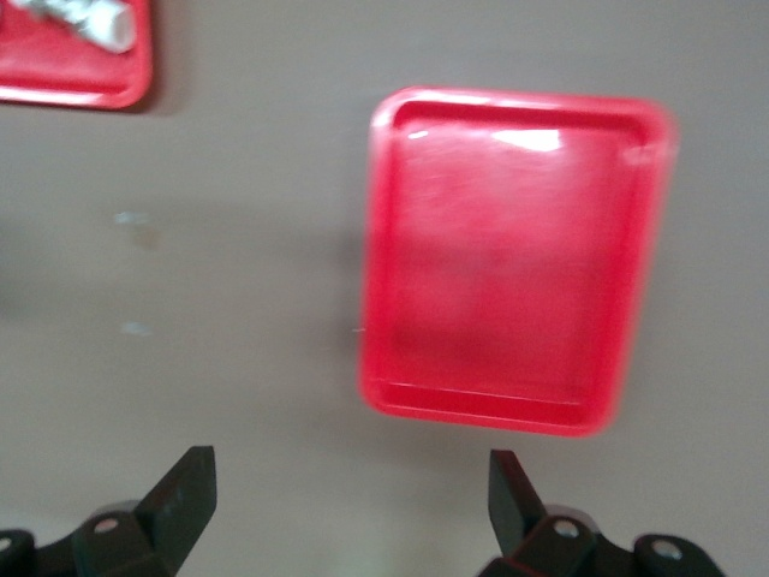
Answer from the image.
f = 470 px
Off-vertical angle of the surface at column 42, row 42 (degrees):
89
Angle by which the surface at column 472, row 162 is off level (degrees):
1
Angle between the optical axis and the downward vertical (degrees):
16
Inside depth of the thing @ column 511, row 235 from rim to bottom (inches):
1.2
